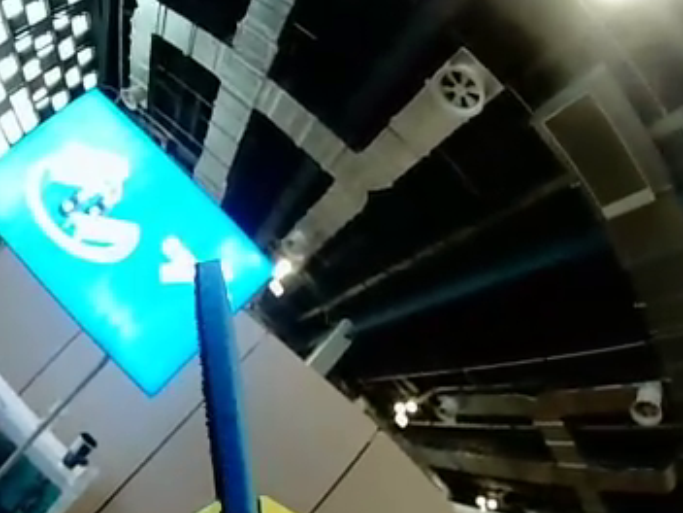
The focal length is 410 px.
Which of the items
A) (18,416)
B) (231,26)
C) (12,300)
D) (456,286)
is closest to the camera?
(18,416)

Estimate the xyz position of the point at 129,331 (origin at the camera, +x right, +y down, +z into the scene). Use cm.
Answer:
(-66.9, 22.3, 116.0)

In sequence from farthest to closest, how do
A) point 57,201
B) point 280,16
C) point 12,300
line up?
point 280,16, point 12,300, point 57,201

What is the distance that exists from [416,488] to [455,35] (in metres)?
4.00

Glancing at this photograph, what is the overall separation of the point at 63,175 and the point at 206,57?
4750 millimetres

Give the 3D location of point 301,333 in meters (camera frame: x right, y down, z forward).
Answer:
(-0.744, 1.443, 7.631)

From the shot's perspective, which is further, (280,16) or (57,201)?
(280,16)

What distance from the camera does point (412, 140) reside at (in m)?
4.66

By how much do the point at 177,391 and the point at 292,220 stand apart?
4830mm

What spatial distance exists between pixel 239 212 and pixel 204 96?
2187 mm

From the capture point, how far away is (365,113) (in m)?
4.73

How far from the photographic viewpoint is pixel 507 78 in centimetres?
375.7

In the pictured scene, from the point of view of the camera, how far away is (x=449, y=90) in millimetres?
4092

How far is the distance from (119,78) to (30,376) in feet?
20.48

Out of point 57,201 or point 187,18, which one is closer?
point 57,201

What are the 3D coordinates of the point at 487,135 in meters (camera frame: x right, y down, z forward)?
(1.656, -1.381, 4.242)

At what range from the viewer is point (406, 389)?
23.463ft

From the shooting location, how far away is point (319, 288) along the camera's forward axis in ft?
23.50

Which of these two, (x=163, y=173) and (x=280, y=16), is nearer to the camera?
(x=163, y=173)

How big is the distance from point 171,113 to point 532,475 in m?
8.82

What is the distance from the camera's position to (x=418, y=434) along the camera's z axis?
287.97 inches

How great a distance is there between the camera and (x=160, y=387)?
3.809 ft

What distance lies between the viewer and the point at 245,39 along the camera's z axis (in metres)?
4.64
